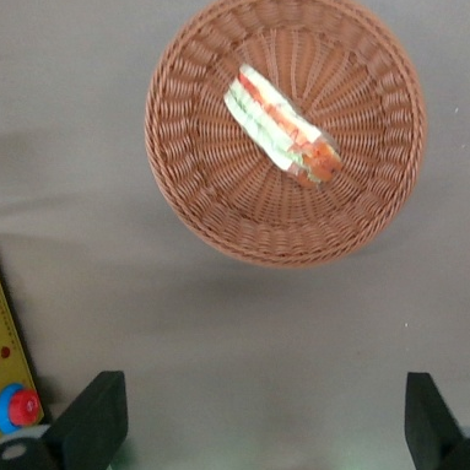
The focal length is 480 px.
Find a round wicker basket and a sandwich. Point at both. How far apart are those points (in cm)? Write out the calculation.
Round wicker basket: at (192, 196), depth: about 53.3 cm
Sandwich: at (281, 140), depth: about 43.8 cm
Difference across the image: about 11.5 cm
Depth difference = 53.3 - 43.8 = 9.5 cm
Distance = sqrt(difference across the image^2 + depth difference^2) = sqrt(11.5^2 + 9.5^2) = 14.9 cm
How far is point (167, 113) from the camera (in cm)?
50.2
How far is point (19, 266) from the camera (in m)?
0.591
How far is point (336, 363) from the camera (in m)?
0.634
